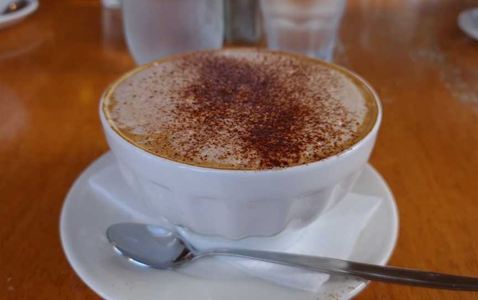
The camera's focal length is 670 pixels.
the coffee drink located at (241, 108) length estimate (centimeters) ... 12.5
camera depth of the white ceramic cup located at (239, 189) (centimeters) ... 26.4
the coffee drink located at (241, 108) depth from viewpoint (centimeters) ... 30.8
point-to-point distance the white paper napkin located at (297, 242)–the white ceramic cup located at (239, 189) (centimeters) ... 5.5
